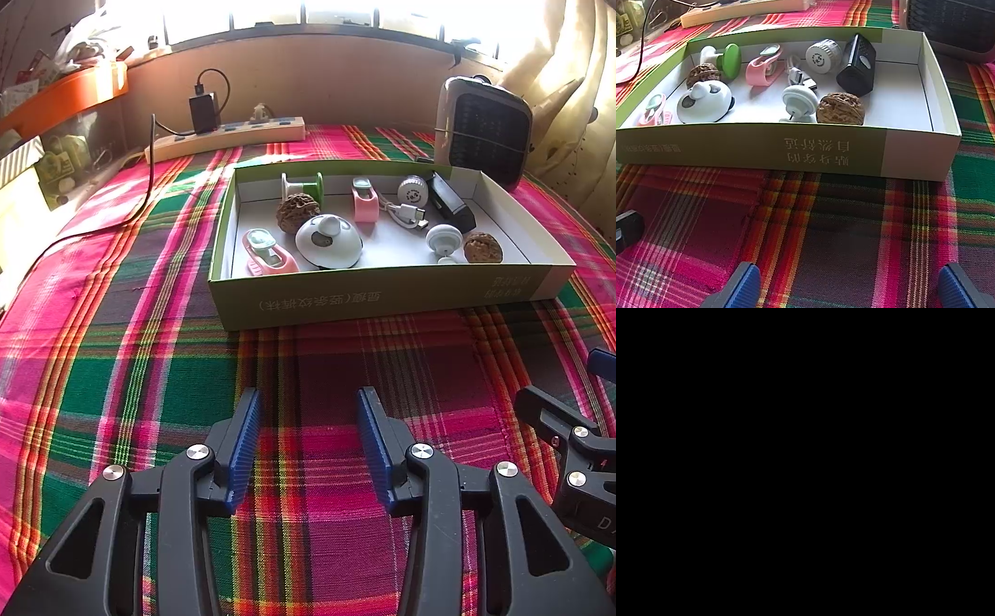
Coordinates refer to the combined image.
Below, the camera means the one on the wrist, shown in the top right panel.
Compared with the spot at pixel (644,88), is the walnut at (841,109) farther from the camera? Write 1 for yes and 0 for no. 0
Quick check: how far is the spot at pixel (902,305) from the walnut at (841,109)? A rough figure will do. 111mm.
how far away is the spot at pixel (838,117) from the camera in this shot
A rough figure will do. 161mm.
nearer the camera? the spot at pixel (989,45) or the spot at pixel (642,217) The spot at pixel (642,217).
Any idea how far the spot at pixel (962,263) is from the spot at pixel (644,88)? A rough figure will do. 269mm.
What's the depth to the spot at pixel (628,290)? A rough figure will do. 118mm.
